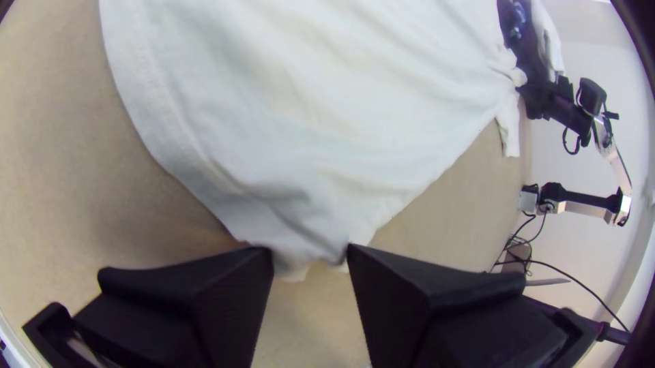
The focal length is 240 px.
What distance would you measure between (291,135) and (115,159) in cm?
8.7

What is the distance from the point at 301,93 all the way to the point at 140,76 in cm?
8.1

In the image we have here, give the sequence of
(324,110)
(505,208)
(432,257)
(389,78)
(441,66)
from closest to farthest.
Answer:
1. (324,110)
2. (389,78)
3. (441,66)
4. (432,257)
5. (505,208)

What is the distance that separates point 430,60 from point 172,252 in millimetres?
232

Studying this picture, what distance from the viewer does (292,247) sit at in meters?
0.12

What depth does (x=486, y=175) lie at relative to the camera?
0.872ft

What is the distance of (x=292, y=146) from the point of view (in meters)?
0.12

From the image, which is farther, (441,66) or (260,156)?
(441,66)

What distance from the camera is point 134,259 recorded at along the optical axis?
0.283 feet

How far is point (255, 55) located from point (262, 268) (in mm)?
98

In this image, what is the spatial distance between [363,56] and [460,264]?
28.8 centimetres

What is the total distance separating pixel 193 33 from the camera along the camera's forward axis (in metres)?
0.08

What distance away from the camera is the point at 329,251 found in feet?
0.41

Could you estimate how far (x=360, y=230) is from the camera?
0.480 feet

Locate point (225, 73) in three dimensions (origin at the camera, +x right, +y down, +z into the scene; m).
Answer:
(-0.040, -0.053, 0.095)

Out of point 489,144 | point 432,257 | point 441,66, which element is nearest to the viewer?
point 441,66

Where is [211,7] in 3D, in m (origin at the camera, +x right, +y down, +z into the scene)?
(-0.048, -0.088, 0.081)

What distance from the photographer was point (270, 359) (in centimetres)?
13.4

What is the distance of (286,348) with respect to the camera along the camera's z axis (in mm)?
139

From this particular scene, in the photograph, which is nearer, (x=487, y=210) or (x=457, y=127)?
(x=457, y=127)

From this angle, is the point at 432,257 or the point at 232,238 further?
the point at 432,257

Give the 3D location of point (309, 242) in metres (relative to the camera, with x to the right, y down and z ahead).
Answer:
(-0.001, 0.029, 0.121)
